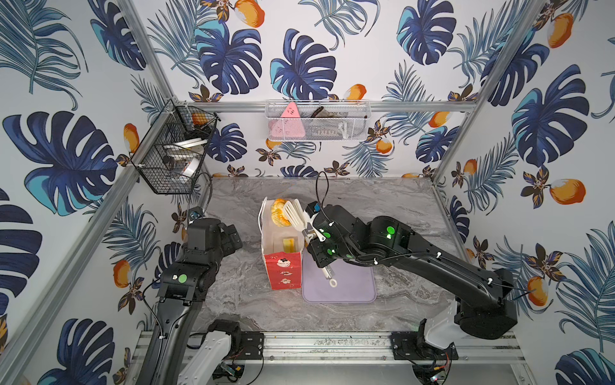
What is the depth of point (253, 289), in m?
0.88
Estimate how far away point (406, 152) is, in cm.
113.7
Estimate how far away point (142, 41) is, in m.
0.77
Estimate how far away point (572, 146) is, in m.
0.61
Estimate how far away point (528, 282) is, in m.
0.73
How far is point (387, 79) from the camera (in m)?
0.89
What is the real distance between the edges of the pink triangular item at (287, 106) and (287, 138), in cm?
11.9
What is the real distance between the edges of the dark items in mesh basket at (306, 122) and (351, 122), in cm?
18.0
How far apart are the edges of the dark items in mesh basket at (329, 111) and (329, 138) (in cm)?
11.1
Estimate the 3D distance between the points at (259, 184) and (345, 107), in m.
0.55
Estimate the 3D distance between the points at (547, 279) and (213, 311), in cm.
102.7
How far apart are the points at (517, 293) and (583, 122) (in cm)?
52.1
